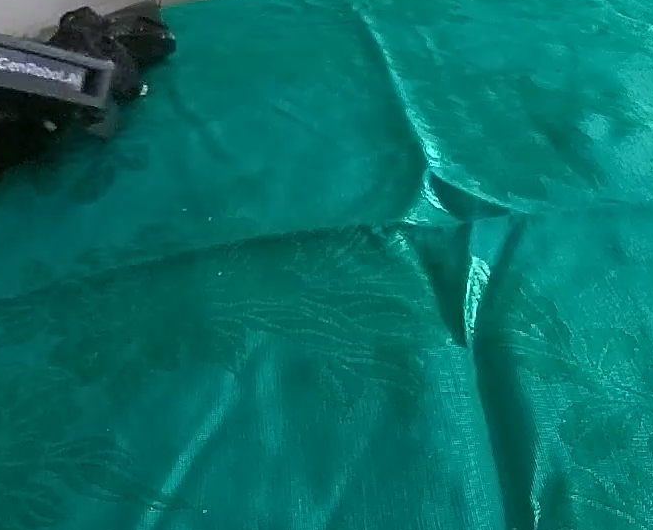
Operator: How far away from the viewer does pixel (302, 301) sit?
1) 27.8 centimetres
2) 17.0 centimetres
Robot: 2) 17.0 centimetres
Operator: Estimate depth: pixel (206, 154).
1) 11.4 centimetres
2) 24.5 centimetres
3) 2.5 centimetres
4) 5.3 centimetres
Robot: 2) 24.5 centimetres
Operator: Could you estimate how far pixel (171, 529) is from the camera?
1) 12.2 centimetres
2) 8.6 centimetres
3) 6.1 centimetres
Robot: 1) 12.2 centimetres
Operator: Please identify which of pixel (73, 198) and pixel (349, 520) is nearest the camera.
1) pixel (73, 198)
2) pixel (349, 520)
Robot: 2) pixel (349, 520)
